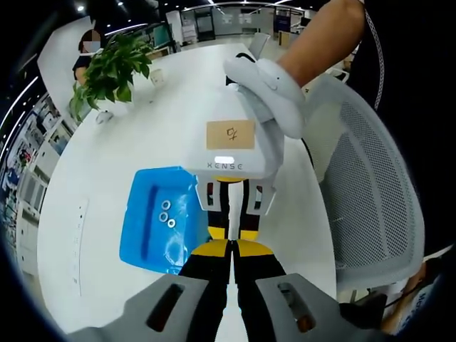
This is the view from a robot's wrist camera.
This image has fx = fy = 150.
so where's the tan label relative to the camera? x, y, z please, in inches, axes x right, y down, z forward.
(0.0, -0.8, 3.0)
